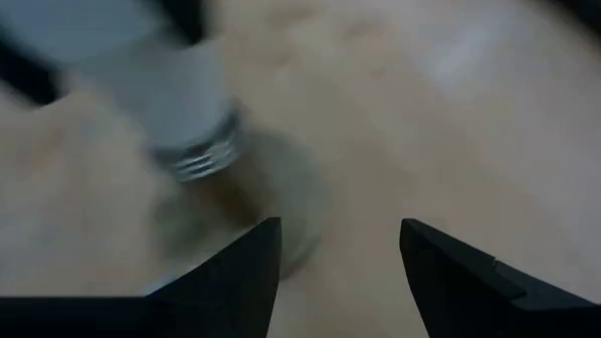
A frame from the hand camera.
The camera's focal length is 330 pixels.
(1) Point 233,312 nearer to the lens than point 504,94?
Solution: yes
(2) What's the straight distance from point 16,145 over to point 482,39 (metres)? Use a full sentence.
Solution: A string stretched from point 16,145 to point 482,39 would measure 0.357 meters.
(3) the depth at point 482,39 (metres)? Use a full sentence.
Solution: Point 482,39 appears at a camera distance of 0.252 meters.
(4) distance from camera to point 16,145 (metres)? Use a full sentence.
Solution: Measured from the camera, point 16,145 is 0.237 meters away.
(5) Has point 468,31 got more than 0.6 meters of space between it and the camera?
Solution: no
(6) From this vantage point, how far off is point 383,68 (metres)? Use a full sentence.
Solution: The range from the camera to point 383,68 is 0.245 meters.
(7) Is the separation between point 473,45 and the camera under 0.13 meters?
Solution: no
